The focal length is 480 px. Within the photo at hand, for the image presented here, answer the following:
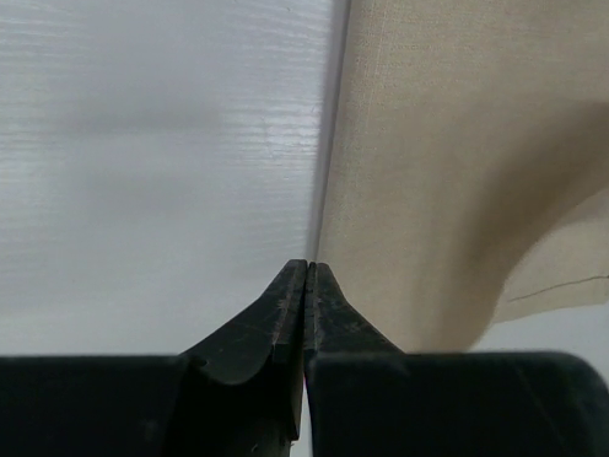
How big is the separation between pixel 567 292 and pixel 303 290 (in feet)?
0.96

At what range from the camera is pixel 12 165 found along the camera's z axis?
176mm

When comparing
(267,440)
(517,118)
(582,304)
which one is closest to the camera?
(267,440)

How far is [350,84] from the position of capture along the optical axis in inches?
7.84

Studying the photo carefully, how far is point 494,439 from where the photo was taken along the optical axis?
3.1 centimetres

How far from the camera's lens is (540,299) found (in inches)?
12.93

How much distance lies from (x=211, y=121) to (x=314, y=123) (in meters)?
0.04

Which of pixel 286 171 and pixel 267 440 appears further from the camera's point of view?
pixel 286 171

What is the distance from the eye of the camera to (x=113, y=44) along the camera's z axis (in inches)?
6.56

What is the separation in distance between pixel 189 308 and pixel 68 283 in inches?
2.15

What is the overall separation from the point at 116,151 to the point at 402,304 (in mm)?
175

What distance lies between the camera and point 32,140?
174mm

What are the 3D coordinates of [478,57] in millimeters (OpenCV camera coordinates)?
(79, -77, 211)

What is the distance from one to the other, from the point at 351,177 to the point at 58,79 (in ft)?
0.40

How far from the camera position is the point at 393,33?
193 mm

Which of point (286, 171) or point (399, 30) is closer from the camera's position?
point (399, 30)

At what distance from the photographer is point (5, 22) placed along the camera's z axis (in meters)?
0.15

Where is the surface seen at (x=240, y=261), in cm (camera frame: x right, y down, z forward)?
(-3.0, 1.5, 22.9)

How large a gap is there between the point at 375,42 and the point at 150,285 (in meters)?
0.14

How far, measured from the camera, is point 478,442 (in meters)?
0.03

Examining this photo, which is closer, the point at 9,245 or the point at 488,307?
the point at 9,245

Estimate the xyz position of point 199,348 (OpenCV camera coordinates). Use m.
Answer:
(-0.018, 0.021, 0.085)

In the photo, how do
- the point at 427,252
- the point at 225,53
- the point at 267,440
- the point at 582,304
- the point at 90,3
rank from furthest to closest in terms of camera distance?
the point at 582,304 > the point at 427,252 > the point at 225,53 > the point at 90,3 > the point at 267,440
